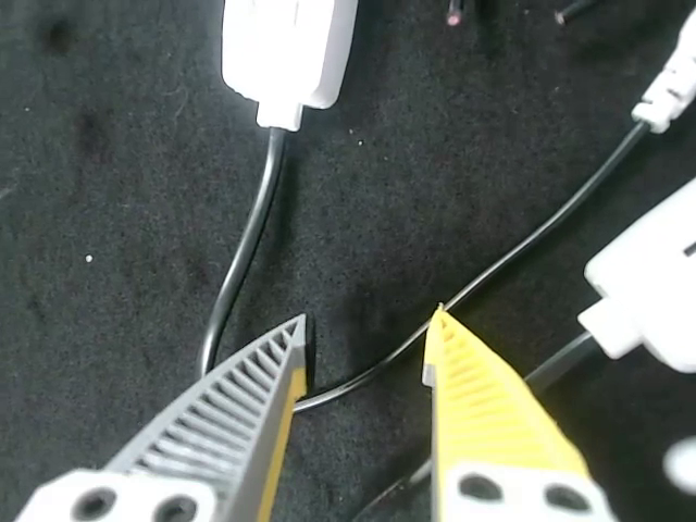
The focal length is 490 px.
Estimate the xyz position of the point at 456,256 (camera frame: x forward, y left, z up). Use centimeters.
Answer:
(12.9, -3.1, 0.0)

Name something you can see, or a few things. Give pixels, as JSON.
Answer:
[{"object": "black cable", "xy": [510, 259]}]

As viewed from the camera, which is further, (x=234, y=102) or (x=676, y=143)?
(x=234, y=102)

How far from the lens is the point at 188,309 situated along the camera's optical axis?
153 millimetres

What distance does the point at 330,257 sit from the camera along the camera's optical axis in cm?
13.9

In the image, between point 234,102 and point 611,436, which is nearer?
point 611,436

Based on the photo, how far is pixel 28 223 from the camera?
0.567 ft

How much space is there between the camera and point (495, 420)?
89 millimetres

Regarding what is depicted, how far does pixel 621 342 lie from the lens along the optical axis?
10.6 centimetres

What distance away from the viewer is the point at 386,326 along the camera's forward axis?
134 millimetres

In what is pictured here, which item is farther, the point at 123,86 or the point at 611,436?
the point at 123,86

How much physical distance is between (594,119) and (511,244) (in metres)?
0.035

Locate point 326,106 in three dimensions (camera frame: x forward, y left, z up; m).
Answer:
(0.135, 0.003, 0.041)

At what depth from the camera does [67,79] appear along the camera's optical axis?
167mm

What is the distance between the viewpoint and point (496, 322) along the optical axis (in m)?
0.126

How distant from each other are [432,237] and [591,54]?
5.8cm

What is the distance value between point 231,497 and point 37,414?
0.435 feet

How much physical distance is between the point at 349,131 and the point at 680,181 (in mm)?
81
